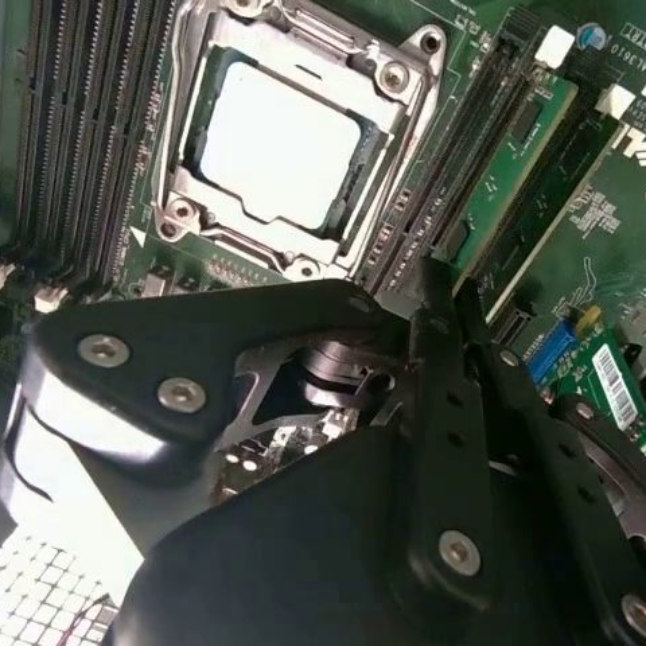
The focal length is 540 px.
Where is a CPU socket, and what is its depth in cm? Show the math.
Pixel: (300, 115)
Opposite edges: (168, 119), (413, 158)
Span in the image = √((413 − 168)² + (158 − 119)²) = 248 px
Physical span ≈ 7.8 cm
Distance from the camera = focal length × physical span ÷ span in the image = 540 × 7.8 ÷ 248 = 17.0 cm
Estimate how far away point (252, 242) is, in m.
0.18
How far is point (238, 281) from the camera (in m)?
0.20
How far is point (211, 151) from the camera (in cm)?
16.7
